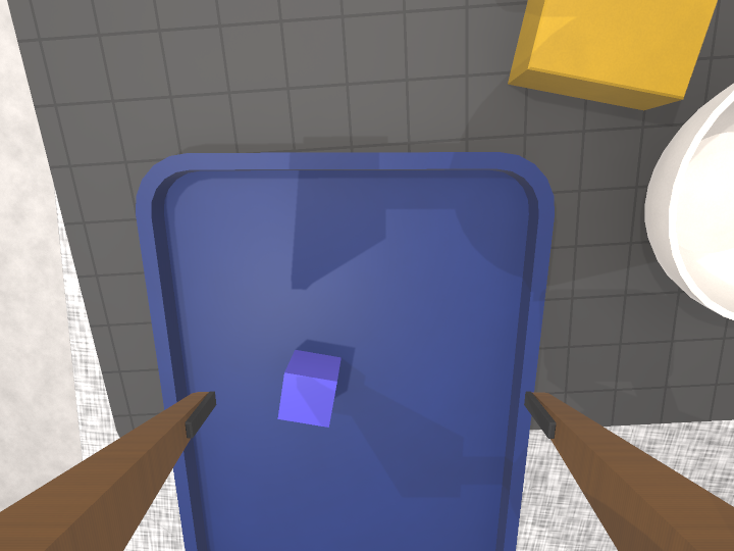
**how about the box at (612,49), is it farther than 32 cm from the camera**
No.

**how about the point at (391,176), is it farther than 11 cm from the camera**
Yes.

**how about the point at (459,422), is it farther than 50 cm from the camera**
No.

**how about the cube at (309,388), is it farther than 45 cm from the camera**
No.

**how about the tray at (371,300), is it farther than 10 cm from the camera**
Yes.

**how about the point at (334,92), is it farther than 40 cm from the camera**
No.

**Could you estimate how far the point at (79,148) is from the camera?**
About 18.8 cm.

